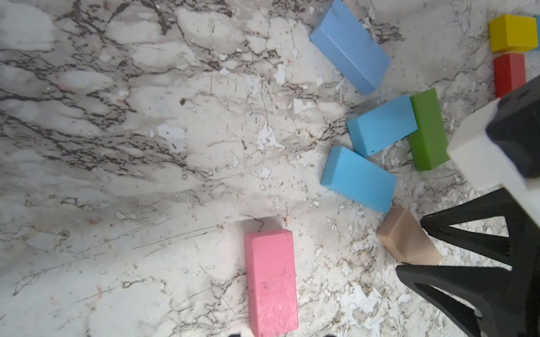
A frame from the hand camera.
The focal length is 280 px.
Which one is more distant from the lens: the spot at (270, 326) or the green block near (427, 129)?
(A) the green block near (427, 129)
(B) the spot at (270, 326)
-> A
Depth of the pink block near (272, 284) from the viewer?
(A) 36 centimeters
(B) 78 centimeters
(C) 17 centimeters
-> C
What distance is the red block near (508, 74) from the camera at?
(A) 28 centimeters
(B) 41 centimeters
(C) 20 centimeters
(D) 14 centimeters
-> A
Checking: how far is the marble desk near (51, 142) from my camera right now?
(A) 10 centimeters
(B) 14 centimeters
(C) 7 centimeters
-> B
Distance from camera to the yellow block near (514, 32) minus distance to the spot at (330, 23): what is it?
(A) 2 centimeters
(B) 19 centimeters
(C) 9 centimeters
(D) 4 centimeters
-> C
